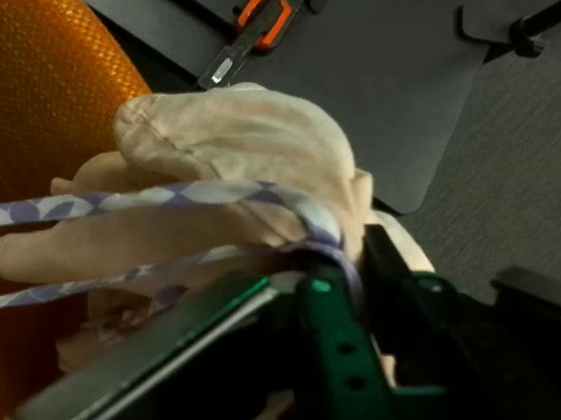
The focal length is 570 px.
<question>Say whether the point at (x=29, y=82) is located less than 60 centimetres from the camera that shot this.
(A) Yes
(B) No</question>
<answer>A</answer>
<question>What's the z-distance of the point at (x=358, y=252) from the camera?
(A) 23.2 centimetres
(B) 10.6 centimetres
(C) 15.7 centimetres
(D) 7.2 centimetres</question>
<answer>C</answer>
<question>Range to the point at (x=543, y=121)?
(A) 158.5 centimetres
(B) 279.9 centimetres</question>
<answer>A</answer>
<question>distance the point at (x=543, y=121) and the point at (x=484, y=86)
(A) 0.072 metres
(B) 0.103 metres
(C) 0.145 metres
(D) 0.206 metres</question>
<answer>D</answer>
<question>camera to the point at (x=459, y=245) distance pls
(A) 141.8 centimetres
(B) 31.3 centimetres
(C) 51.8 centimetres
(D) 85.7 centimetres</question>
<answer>A</answer>
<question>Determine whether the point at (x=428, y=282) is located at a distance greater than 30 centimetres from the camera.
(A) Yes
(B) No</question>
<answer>B</answer>
